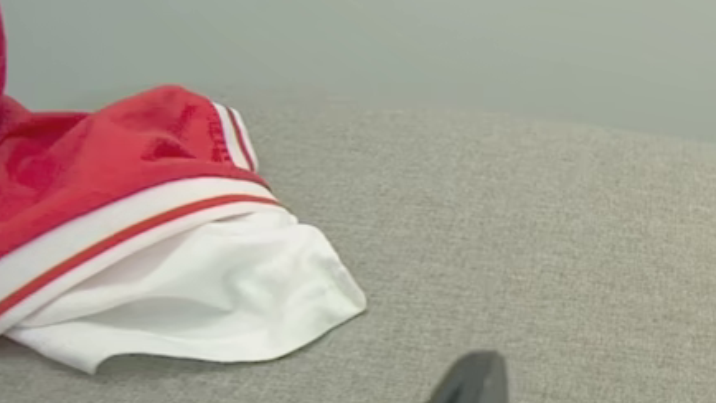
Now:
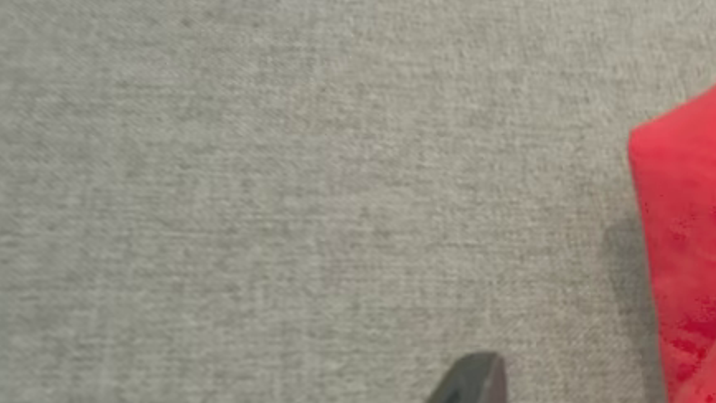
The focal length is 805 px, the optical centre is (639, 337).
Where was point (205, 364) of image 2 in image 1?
out of view
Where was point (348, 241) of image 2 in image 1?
out of view
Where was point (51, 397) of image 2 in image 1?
out of view
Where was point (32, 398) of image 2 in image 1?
out of view
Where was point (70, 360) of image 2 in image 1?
out of view
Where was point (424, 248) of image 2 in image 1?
out of view
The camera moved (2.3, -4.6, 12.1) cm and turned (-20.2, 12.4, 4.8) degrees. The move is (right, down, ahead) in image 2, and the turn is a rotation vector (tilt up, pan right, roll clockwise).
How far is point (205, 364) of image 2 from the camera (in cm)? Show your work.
In image 1: out of view, so can't triangulate
Depth ≈ 11.7 cm
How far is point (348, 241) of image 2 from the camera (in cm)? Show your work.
In image 1: out of view, so can't triangulate
Depth ≈ 13.4 cm
